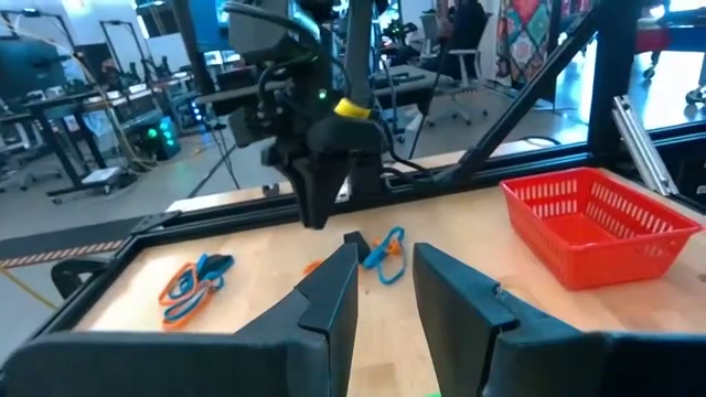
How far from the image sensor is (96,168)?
3.701m

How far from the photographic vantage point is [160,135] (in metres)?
3.860

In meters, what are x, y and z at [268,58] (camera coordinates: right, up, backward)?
(-0.074, 0.122, -0.303)

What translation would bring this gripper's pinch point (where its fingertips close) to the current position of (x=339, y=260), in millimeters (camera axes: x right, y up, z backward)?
(-14, 4, 19)

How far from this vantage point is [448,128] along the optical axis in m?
3.362

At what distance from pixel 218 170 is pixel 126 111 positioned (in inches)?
54.74

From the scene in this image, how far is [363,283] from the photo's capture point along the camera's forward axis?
384mm

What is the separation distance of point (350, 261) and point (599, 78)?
560 mm

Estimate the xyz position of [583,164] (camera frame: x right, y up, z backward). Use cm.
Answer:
(34.4, 5.6, -53.7)

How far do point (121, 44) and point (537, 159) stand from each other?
4.671m

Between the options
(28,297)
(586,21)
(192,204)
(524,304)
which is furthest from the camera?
(28,297)

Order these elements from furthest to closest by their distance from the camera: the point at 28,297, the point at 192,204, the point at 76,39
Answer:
the point at 76,39
the point at 28,297
the point at 192,204

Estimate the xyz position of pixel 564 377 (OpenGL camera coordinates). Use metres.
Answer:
(0.026, -0.022, -0.043)

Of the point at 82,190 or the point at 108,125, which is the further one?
the point at 108,125

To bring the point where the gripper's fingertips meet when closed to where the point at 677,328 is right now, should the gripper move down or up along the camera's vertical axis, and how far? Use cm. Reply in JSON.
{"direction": "down", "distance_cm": 7.8}

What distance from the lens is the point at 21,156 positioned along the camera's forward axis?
11.591ft

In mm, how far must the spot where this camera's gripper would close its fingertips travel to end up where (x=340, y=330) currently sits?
46

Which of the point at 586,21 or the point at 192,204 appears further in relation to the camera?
the point at 192,204

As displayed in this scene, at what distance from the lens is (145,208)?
9.544 ft

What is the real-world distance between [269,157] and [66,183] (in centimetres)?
434.3

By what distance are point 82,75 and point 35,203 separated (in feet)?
4.403

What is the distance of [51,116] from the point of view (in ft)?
10.747

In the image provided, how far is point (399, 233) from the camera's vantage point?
44.7 centimetres

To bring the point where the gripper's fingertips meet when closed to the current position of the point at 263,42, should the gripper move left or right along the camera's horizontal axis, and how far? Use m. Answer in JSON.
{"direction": "left", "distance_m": 0.086}

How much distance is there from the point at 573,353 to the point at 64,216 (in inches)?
154.89

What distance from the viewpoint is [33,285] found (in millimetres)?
2138
